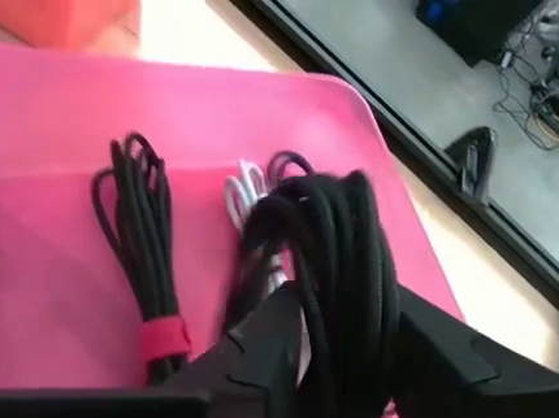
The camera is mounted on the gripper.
Prompt: If this photo were printed and then turned round through a half circle, which side would the orange bin at column 53, row 24 be on, left or right?
[1] left [2] right
Response: [2] right

Prompt: To slide the orange bin at column 53, row 24 to the horizontal centre of the photo, which way should it move, left or right?
[1] right [2] left
Response: [1] right

